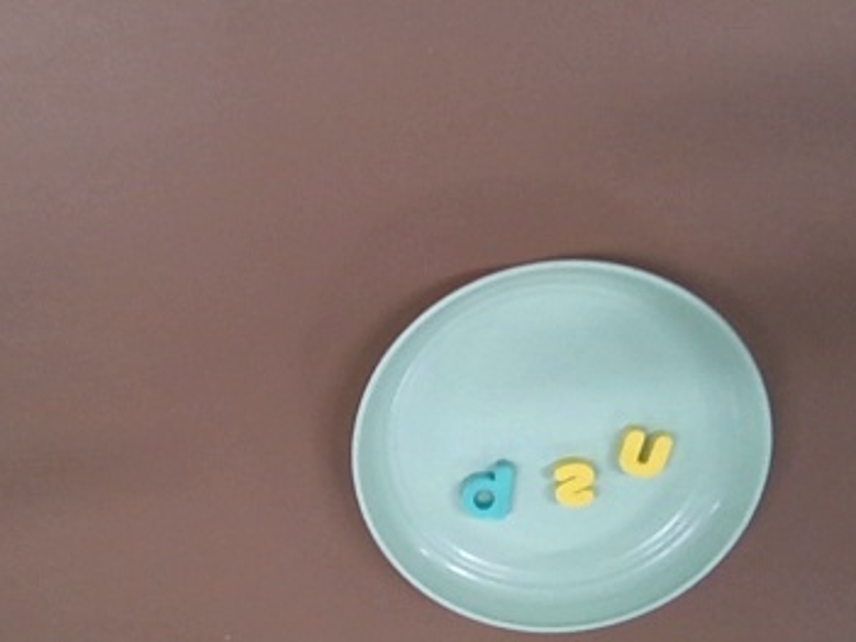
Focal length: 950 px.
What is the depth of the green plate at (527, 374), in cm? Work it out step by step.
Actual size ≈ 19.6 cm
Edges: (354, 446), (769, 446)
Size in pixels = 769 - 354 = 415 px
Distance from the camera = focal length * actual size / size in pixels = 950 * 19.6 / 415 = 44.9 cm
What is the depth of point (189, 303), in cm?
46.1
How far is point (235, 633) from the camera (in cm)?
53.6
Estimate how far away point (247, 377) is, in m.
0.474
